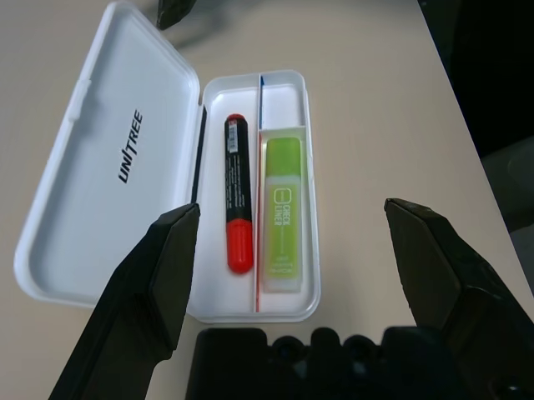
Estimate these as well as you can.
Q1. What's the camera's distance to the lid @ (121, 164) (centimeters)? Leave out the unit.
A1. 19

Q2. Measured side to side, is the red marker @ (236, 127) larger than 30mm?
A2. no

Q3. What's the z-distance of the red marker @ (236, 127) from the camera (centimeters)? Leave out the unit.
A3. 25

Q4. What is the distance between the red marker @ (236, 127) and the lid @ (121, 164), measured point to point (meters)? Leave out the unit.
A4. 0.09

